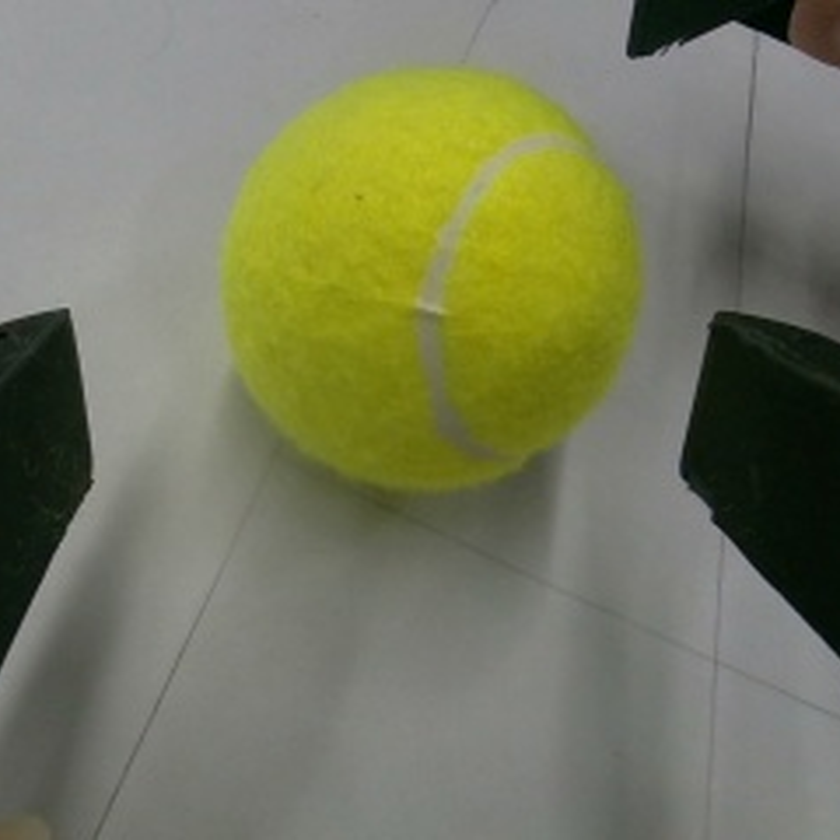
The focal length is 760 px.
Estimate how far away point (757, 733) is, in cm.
13.9
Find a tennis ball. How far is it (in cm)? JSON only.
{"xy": [428, 260], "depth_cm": 9.5}
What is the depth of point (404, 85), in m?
0.106
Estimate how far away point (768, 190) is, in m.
0.237
